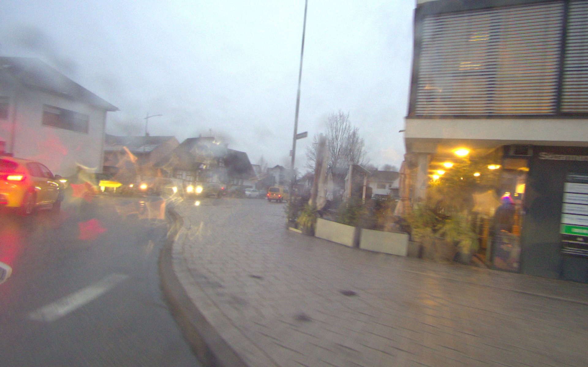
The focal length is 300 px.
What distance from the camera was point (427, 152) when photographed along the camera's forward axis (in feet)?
25.9

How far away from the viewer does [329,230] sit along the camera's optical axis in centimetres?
862

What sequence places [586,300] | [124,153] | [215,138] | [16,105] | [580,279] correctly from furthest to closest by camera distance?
[124,153]
[215,138]
[16,105]
[580,279]
[586,300]

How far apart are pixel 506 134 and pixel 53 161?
3207 cm

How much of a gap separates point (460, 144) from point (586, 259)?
353cm

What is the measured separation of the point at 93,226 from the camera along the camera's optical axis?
749 cm

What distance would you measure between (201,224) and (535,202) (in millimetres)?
8534

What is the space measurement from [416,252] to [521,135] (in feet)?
11.3

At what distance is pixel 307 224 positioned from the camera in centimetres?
897

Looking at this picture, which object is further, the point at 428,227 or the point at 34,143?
the point at 34,143

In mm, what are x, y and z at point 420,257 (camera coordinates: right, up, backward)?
(3269, -1650, -7903)

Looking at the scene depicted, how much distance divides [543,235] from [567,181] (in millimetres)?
1273

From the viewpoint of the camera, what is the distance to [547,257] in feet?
22.5

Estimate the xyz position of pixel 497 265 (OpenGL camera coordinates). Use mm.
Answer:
(4924, -1735, -7358)

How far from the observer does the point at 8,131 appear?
23.6m

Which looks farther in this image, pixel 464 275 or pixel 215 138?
pixel 215 138

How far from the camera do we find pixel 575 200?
21.9ft

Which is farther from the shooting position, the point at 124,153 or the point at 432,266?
the point at 124,153

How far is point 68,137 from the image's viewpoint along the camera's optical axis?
2700cm

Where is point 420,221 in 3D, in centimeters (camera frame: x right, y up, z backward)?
(318, -73, -771)

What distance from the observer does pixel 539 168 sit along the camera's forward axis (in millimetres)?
6942

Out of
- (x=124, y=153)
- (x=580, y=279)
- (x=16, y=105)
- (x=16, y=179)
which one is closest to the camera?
(x=580, y=279)

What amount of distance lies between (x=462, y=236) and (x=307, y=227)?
402cm
